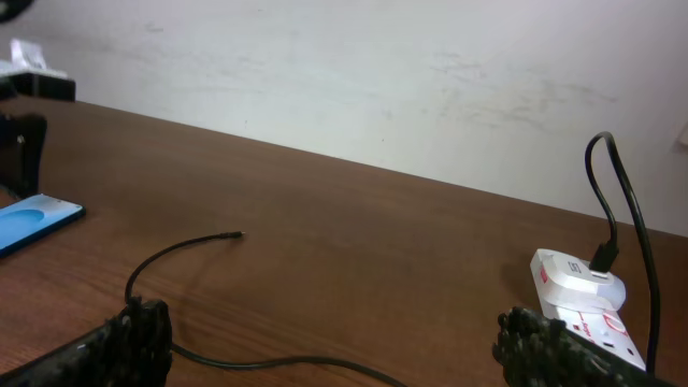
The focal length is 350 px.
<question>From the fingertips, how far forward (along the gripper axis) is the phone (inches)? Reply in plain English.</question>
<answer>Looks like 10.3 inches.</answer>
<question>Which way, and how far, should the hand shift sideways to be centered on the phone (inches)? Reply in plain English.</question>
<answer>Just about 13.3 inches to the left.</answer>
